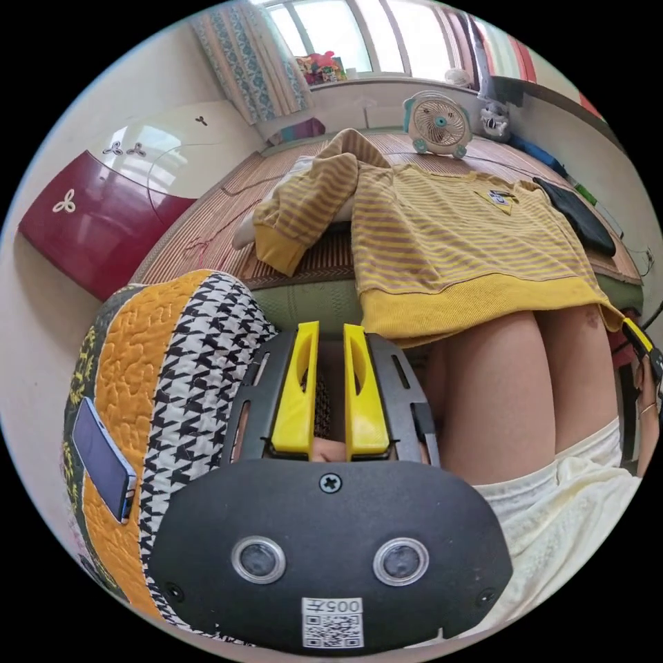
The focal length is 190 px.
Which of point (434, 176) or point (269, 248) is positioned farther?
point (434, 176)

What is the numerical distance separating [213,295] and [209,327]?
59 millimetres

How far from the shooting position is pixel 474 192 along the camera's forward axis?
0.463m

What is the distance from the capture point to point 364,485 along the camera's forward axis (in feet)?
0.153

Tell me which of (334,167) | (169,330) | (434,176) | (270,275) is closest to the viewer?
(169,330)

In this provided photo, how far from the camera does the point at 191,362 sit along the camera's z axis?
0.739ft

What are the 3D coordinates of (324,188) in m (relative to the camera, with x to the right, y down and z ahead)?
(-0.022, -0.300, 0.334)

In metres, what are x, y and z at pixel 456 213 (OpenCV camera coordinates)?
(0.346, -0.344, 0.425)

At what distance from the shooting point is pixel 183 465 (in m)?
0.164

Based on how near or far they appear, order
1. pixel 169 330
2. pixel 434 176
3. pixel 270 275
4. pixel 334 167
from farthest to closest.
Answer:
1. pixel 434 176
2. pixel 270 275
3. pixel 334 167
4. pixel 169 330

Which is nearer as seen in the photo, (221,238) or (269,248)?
(269,248)

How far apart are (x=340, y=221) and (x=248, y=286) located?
0.270m

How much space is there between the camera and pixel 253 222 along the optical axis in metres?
0.385

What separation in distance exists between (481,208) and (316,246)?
0.532m

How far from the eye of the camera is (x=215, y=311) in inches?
10.93

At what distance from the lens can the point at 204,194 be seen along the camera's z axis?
73.3cm

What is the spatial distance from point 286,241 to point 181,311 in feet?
0.811

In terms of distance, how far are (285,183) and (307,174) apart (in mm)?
58

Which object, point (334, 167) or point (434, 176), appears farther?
point (434, 176)

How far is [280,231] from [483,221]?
0.544 meters

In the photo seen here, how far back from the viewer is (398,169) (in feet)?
1.944

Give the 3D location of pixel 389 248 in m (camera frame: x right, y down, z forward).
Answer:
(0.102, -0.160, 0.331)

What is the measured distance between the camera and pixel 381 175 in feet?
1.168
